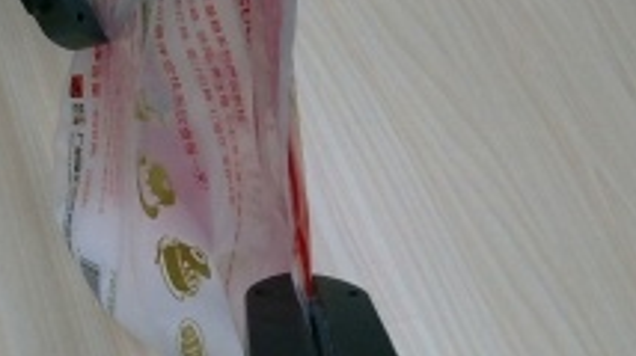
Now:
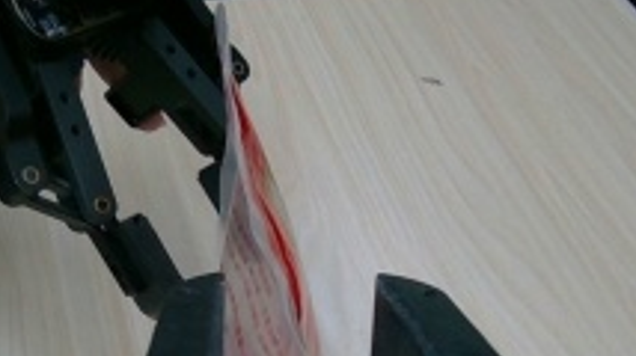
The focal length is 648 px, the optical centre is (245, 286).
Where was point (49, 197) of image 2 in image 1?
moved
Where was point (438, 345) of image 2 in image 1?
on the gripper
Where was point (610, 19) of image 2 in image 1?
out of view
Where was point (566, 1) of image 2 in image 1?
out of view
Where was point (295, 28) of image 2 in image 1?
out of view
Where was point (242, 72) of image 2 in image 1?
out of view
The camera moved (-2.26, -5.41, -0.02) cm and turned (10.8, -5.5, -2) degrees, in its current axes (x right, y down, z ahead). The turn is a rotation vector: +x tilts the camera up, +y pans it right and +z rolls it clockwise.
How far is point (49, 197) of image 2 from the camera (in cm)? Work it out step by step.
Match in image 1: it moved, so can't triangulate
Depth ≈ 19.5 cm
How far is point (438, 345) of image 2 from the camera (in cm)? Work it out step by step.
Match in image 1: it moves with the camera, so can't triangulate
Depth ≈ 8.2 cm
